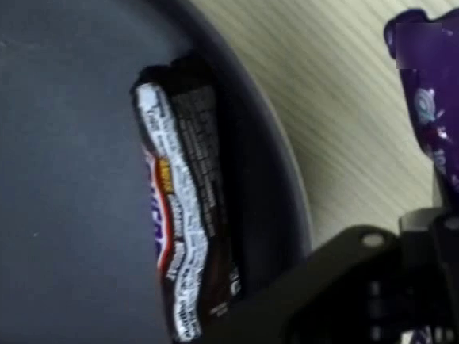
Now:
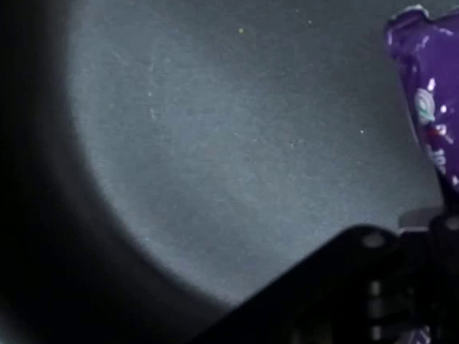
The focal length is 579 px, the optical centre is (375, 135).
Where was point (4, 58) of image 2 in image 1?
out of view
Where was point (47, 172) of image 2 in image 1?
out of view
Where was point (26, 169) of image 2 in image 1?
out of view
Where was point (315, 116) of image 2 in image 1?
out of view
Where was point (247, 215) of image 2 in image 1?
out of view
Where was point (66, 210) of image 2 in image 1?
out of view
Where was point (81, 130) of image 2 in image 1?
out of view
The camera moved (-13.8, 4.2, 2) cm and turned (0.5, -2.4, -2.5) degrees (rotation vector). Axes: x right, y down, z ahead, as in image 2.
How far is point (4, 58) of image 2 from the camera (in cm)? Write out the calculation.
Same point in image 1: out of view, so can't triangulate
Estimated depth ≈ 22.1 cm
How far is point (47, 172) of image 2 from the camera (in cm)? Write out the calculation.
Same point in image 1: out of view, so can't triangulate
Estimated depth ≈ 23.8 cm
